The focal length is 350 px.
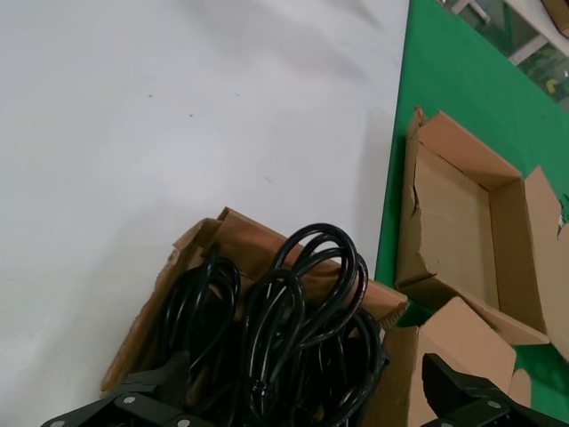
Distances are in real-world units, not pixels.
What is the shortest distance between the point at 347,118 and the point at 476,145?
18.7cm

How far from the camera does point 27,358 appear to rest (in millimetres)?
206

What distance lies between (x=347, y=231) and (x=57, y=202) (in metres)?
0.262

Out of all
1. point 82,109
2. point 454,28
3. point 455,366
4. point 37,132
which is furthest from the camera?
point 454,28

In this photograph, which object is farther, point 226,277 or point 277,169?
point 277,169

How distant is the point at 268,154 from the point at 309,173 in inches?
2.00

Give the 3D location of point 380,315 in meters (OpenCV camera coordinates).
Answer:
(0.086, 0.090, 0.316)

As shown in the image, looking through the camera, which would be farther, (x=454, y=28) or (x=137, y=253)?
(x=454, y=28)

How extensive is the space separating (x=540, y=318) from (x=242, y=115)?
0.404 meters

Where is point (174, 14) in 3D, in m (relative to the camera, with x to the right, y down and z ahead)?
(-0.122, -0.220, 0.377)

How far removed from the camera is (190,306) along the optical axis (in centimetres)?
23.3

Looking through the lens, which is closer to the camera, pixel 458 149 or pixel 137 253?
pixel 137 253

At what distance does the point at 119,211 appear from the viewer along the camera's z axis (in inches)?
10.50

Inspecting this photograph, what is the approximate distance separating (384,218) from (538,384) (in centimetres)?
28.2

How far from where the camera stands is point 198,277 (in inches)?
9.50

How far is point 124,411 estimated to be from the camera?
9.5 centimetres

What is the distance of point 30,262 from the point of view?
22.5cm

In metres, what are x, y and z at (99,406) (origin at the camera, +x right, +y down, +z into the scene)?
(-0.053, 0.054, 0.097)

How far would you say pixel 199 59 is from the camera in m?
0.370

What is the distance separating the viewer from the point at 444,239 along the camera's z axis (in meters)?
0.437

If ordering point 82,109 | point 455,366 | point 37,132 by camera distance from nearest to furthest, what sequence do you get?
point 37,132 < point 82,109 < point 455,366

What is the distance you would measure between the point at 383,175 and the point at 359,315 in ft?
0.727

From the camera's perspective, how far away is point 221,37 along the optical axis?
1.309 feet
